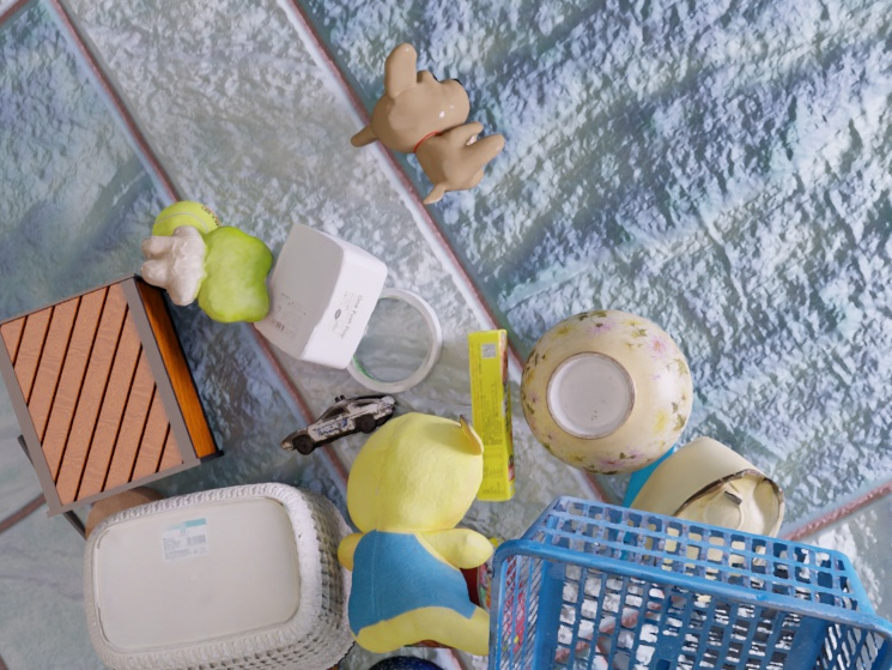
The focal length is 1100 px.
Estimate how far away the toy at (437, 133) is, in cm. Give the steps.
Edges: (386, 57), (501, 150)
Physical span: about 12.5 cm
Span in the image = sqrt((501 - 386)^2 + (150 - 57)^2) = 148 px
Distance = focal length * physical span / span in the image = 1100 * 12.5 / 148 = 92.9 cm
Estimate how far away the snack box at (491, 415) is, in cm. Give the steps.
Edges: (486, 330), (497, 501)
Physical span: about 15.1 cm
Span in the image = sqrt((497 - 486)^2 + (501 - 330)^2) = 171 px
Distance = focal length * physical span / span in the image = 1100 * 15.1 / 171 = 97.1 cm
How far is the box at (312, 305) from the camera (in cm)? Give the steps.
Edges: (346, 240), (297, 359)
Physical span: about 11.5 cm
Span in the image = sqrt((346 - 297)^2 + (359 - 240)^2) = 129 px
Distance = focal length * physical span / span in the image = 1100 * 11.5 / 129 = 98.1 cm
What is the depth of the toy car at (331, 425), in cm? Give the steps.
Edges: (280, 442), (396, 403)
Physical span: about 11.2 cm
Span in the image = sqrt((396 - 280)^2 + (442 - 403)^2) = 122 px
Distance = focal length * physical span / span in the image = 1100 * 11.2 / 122 = 101.0 cm
